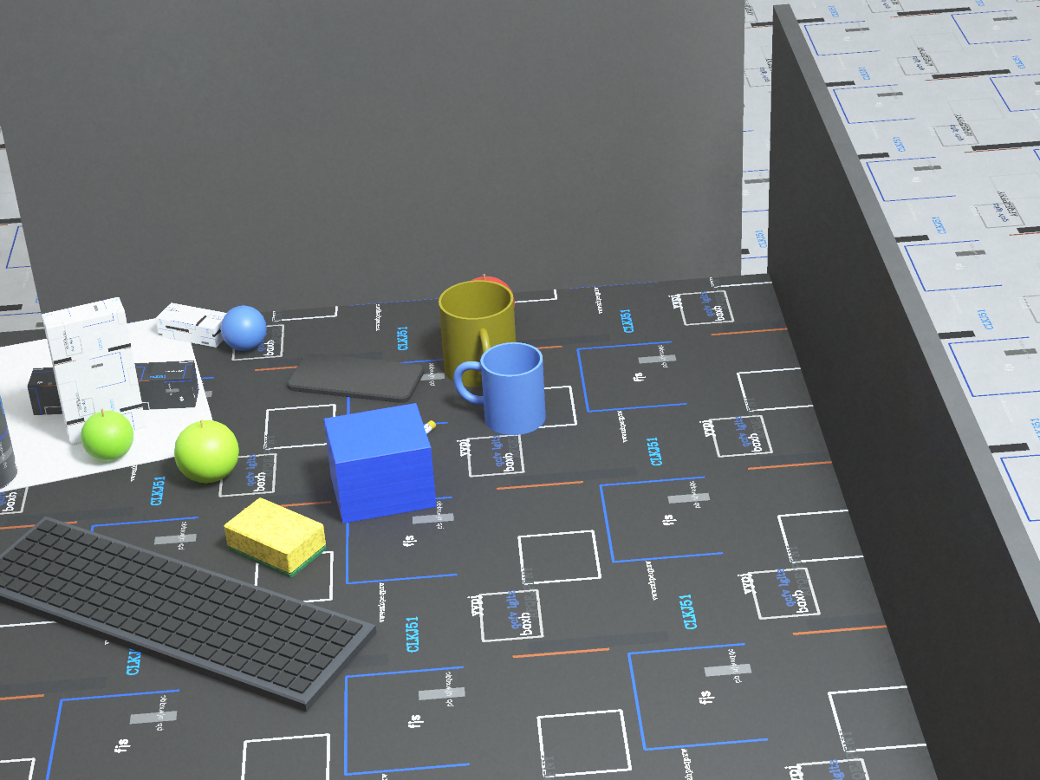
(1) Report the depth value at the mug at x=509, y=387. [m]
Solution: 2.30 metres.
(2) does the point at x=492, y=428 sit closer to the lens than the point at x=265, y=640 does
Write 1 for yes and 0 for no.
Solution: 0
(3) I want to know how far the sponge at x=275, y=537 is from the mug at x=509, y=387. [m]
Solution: 0.34 metres.
